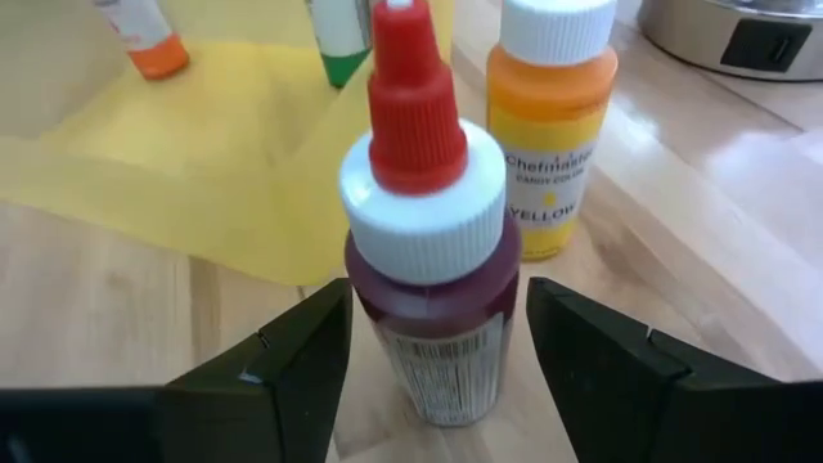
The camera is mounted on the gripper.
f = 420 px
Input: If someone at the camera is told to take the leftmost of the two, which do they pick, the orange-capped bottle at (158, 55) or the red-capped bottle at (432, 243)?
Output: the orange-capped bottle
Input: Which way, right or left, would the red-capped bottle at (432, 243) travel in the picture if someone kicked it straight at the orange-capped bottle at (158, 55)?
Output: left
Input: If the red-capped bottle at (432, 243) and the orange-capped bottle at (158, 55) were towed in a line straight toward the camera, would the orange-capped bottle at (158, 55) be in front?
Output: no
